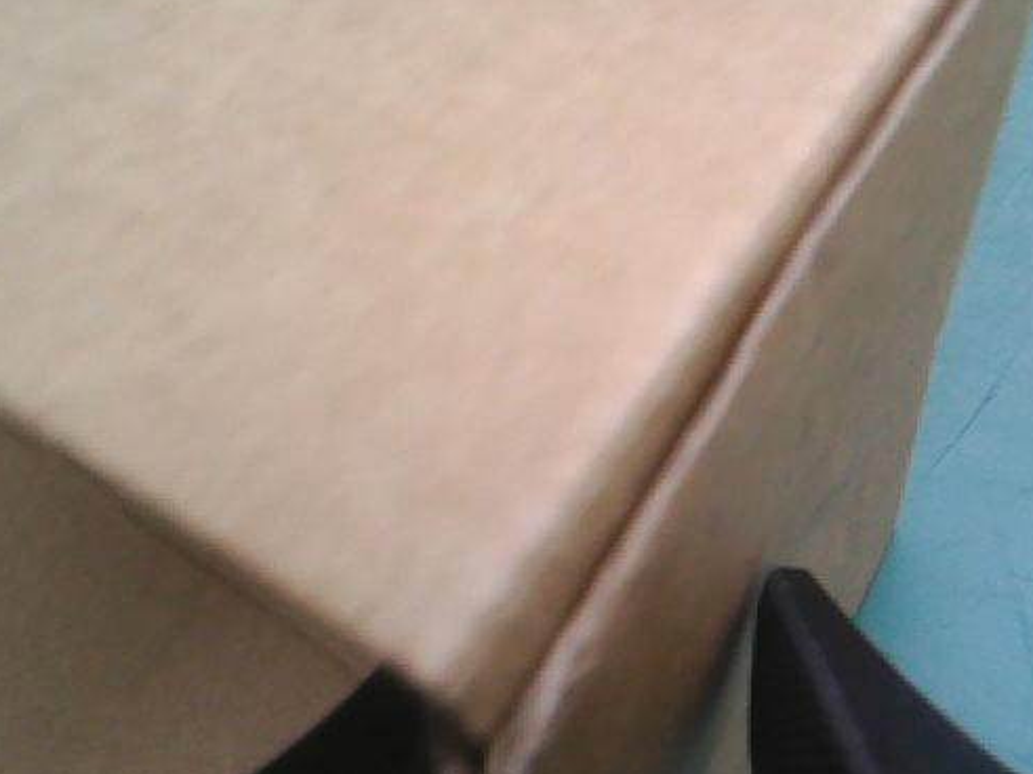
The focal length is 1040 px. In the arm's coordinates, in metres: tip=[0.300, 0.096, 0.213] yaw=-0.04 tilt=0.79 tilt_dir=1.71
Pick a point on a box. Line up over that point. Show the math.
Box: at (451, 289)
Spot straight below the gripper: (636, 640)
Gap right in the image ≈ -0.007 m
Gap up in the image ≈ 0.019 m
Image right, in the arm's axes = (cos(yaw), sin(yaw)) = (cos(-0.04), sin(-0.04)) = (0.999, -0.040)
Image up, in the arm's axes = (-sin(yaw), cos(yaw)) = (0.040, 0.999)
Move = gap right × image right + gap up × image up = -0.007 × (0.999, -0.040) + 0.019 × (0.040, 0.999) = (-0.006, 0.019) m
New position = tip + move = (0.300, 0.096) + (-0.006, 0.019) = (0.294, 0.115) m
Distance to move = √((-0.006)² + 0.019²) = 0.01992 m
Lined up to begin with (within 0.02 m)? 0.01992 < 0.02, so yes
